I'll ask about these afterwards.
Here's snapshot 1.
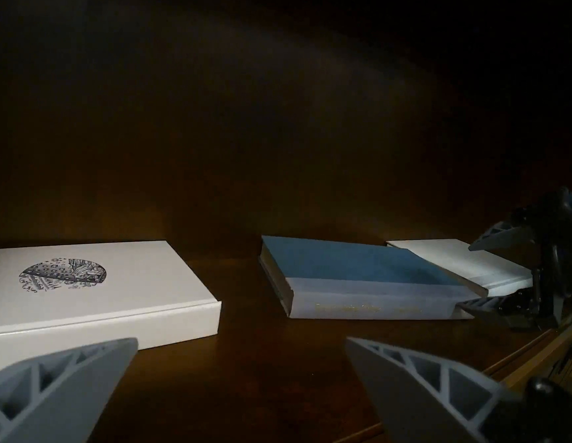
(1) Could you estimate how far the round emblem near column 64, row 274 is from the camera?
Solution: 0.249 m
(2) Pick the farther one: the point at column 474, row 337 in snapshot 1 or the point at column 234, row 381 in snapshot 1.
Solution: the point at column 474, row 337 in snapshot 1
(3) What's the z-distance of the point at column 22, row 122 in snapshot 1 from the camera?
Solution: 0.264 m
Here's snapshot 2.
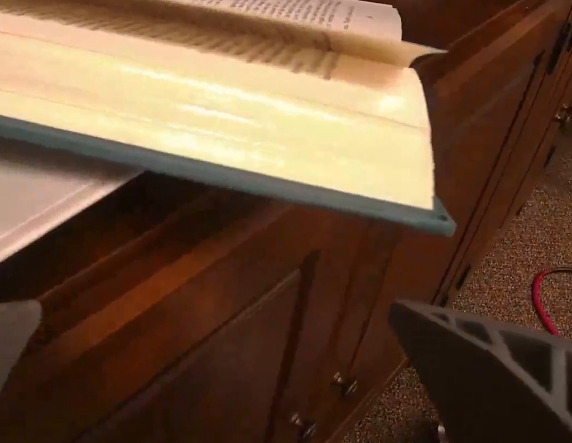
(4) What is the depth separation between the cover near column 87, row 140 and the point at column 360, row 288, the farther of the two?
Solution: 0.321 m
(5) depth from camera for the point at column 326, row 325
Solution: 0.428 m
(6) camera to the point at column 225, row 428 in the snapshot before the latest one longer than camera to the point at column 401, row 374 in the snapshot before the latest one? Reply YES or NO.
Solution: YES
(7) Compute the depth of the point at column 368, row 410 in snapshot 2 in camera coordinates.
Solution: 1.009 m
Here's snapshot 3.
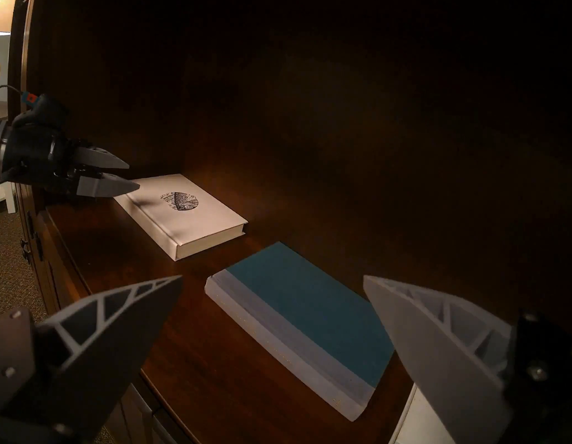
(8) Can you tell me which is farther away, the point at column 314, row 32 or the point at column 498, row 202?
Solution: the point at column 314, row 32
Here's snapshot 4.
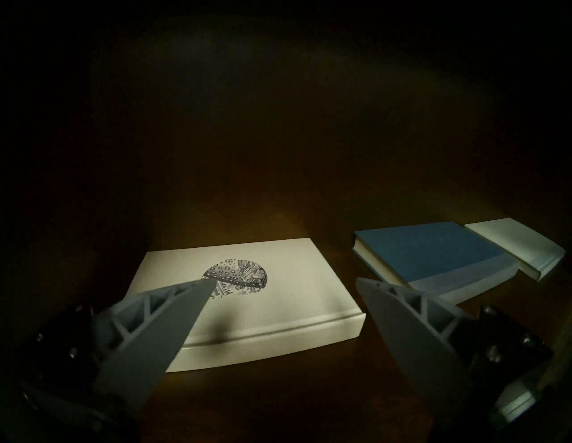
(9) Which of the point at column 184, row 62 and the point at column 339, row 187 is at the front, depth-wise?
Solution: the point at column 184, row 62
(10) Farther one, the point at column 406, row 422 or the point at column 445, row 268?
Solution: the point at column 445, row 268
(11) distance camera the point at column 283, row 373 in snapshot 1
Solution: 0.238 m
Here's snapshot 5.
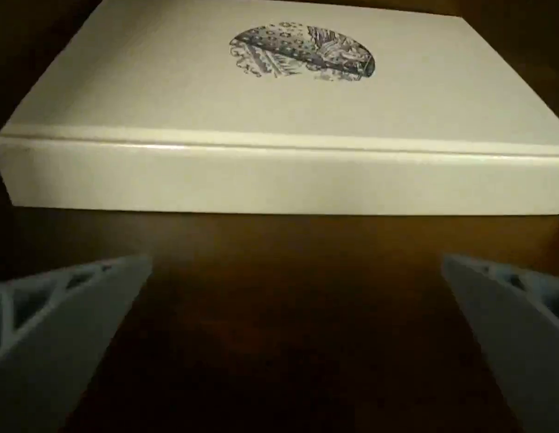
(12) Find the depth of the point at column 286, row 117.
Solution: 0.175 m
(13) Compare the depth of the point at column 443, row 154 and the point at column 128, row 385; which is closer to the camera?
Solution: the point at column 128, row 385
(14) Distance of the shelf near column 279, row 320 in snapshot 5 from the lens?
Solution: 0.151 m
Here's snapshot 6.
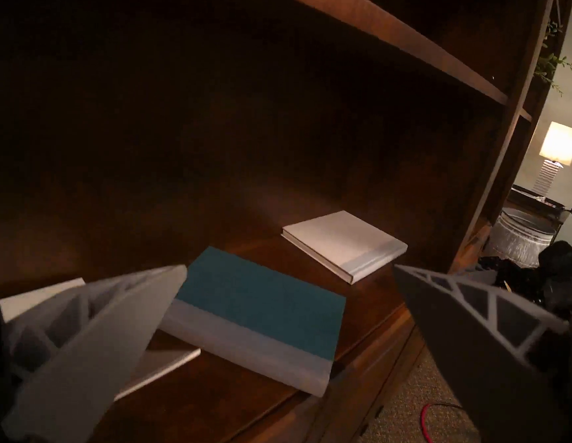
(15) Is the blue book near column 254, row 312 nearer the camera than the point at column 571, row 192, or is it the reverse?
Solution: the blue book near column 254, row 312
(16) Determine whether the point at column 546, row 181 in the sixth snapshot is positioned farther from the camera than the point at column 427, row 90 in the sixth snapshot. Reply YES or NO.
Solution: YES
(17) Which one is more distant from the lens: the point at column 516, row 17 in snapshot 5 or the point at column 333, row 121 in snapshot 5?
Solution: the point at column 516, row 17 in snapshot 5
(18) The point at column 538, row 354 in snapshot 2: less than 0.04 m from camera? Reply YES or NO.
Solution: NO
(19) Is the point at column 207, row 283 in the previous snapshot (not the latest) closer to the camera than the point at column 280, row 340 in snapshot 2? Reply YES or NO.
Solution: YES
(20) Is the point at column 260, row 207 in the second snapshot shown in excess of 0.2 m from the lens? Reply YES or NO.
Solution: YES
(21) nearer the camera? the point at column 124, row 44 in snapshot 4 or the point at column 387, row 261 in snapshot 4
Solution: the point at column 124, row 44 in snapshot 4
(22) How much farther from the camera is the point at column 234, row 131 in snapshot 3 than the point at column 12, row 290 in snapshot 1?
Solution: 0.278 m
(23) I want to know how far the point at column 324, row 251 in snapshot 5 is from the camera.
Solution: 0.172 m
